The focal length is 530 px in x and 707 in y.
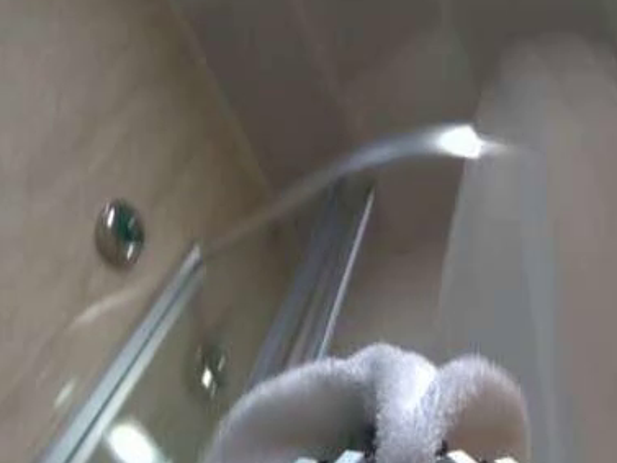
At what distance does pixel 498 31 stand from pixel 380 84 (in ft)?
0.91

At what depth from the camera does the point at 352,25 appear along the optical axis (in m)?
1.22

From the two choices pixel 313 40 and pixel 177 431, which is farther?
pixel 313 40

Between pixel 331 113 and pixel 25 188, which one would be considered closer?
pixel 25 188

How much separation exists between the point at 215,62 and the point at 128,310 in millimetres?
565

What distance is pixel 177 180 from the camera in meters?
1.21

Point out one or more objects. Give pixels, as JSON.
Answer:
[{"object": "white towel", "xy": [372, 413]}]

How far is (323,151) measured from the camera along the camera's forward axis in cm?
135.5

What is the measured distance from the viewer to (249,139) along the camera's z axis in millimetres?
1419

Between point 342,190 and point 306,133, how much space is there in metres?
0.43

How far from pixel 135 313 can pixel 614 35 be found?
1033 mm

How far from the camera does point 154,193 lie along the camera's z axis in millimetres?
1140

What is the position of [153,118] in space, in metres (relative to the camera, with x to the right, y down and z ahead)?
(-0.327, -0.180, 1.196)

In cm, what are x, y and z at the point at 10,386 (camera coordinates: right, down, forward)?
(-42.0, 16.7, 79.7)

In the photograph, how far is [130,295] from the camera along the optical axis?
1017 mm

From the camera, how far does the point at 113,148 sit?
3.581ft

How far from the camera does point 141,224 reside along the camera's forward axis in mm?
1052
